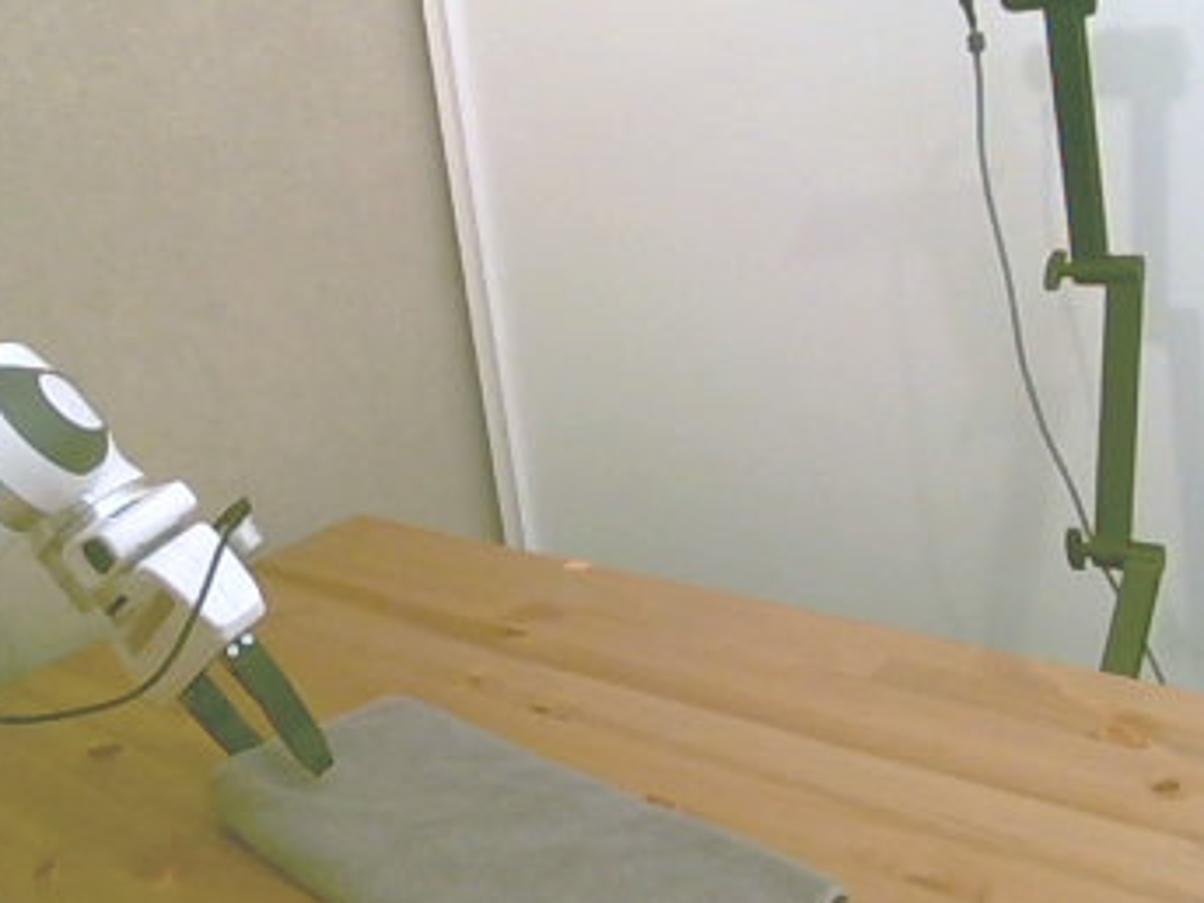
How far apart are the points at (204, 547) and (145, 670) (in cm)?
16.1
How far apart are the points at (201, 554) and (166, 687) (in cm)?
15.4
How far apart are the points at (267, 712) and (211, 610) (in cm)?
8.3
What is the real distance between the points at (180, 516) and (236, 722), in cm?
17.4
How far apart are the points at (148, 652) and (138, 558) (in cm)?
12.1
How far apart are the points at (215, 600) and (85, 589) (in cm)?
10.7
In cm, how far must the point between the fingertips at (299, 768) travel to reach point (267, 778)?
4.2
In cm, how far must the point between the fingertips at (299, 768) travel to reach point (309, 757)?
4.8
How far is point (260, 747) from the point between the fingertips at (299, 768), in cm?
4.8
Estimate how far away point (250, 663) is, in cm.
86.8
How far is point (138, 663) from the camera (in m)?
0.958
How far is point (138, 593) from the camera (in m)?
0.889
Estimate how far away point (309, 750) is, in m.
0.873
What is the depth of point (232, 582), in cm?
84.4
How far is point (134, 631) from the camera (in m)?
0.939
